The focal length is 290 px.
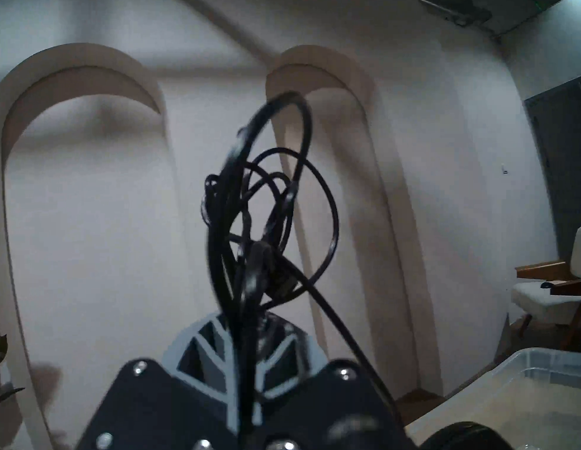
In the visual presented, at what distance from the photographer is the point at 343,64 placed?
1.77m

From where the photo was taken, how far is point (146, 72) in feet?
3.94

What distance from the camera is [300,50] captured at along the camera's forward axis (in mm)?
1626

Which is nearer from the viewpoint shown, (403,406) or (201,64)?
(201,64)

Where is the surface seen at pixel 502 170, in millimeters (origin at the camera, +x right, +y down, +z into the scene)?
(2067, -528, 2703)

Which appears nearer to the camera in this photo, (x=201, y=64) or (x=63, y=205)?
(x=63, y=205)

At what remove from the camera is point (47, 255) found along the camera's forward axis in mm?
1056

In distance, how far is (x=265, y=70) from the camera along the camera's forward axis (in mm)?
1451

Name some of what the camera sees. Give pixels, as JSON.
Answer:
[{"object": "bundled cord", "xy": [257, 263]}]

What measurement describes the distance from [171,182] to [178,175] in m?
0.17

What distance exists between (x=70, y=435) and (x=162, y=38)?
6.290ft

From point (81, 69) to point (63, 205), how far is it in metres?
0.71

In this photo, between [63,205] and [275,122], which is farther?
[275,122]

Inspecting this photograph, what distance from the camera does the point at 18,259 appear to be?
1.00m

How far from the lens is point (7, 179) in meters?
1.01

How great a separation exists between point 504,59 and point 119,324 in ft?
15.97

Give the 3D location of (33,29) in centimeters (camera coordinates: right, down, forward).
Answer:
(-116.3, -92.9, 97.0)

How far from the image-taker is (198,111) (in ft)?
4.14
